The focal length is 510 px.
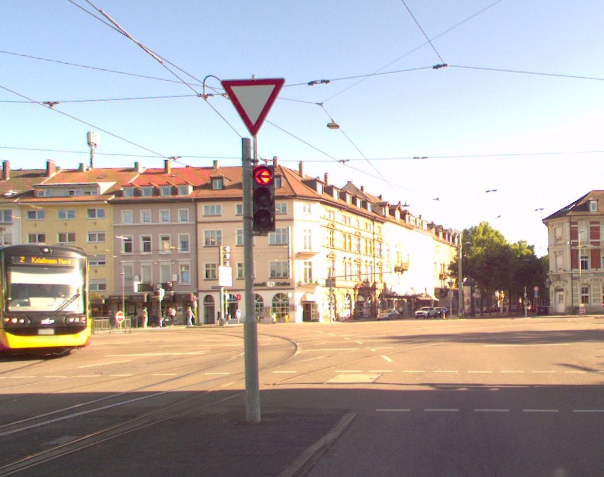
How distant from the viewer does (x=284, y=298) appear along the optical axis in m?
60.7

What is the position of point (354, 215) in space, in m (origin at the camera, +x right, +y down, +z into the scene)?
(7.57, -3.08, 70.13)

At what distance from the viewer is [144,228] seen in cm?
6655

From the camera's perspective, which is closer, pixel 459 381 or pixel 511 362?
pixel 459 381

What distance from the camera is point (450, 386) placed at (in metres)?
8.27

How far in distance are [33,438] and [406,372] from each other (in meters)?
6.14

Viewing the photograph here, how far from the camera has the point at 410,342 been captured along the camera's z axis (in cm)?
1763

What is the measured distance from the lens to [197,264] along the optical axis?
6409 centimetres

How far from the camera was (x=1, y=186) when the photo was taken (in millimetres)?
75572

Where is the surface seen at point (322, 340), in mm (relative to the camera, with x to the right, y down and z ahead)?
(937, 4080, 20887)

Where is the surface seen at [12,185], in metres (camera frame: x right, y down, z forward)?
(-33.16, -5.62, 75.24)

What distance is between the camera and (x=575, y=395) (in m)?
6.92

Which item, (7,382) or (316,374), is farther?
(7,382)

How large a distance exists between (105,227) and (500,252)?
48035mm

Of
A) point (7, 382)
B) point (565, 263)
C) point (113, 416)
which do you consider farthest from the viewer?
point (565, 263)

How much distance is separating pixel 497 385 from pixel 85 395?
692cm

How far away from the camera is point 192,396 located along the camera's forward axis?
871 cm

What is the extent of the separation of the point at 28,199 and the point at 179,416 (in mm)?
69612

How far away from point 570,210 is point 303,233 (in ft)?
102

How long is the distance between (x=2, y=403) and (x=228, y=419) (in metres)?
4.58

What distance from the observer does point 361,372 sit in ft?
34.5

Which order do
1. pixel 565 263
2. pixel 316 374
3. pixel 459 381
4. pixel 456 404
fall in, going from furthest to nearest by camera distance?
pixel 565 263
pixel 316 374
pixel 459 381
pixel 456 404

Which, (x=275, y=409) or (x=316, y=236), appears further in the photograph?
(x=316, y=236)
